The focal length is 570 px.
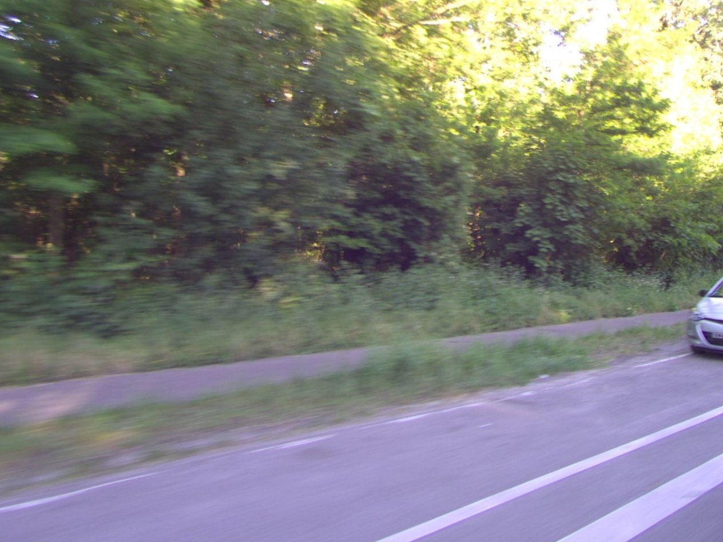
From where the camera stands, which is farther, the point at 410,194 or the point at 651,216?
the point at 651,216

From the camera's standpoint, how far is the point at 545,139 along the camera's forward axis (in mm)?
15329

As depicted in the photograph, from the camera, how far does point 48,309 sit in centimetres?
847

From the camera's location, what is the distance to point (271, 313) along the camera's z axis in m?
9.57

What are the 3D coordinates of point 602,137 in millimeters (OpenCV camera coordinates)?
(6864, -3664, 15780)

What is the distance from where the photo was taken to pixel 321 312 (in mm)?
10490

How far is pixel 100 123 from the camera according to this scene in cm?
867

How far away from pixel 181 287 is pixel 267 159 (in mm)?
2705

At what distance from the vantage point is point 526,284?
15.3 m

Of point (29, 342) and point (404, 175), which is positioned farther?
point (404, 175)

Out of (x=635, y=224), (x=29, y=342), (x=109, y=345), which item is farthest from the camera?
(x=635, y=224)

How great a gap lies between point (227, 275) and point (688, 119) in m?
21.5

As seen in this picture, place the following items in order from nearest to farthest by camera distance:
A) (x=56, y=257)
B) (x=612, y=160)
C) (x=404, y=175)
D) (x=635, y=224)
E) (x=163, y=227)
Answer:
(x=56, y=257) → (x=163, y=227) → (x=404, y=175) → (x=612, y=160) → (x=635, y=224)

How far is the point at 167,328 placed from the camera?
8660 mm

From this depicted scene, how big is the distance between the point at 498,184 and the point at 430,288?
537 centimetres

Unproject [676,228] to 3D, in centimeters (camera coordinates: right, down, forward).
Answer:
(1095, -143, 1912)

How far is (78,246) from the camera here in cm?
978

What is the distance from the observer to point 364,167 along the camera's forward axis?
1390cm

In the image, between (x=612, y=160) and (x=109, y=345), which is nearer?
(x=109, y=345)

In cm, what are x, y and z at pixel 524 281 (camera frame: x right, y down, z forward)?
(476, 30, 1630)

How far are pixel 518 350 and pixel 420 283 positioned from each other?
3491mm

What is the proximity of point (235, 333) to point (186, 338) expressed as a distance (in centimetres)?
78

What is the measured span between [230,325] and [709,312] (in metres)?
7.89
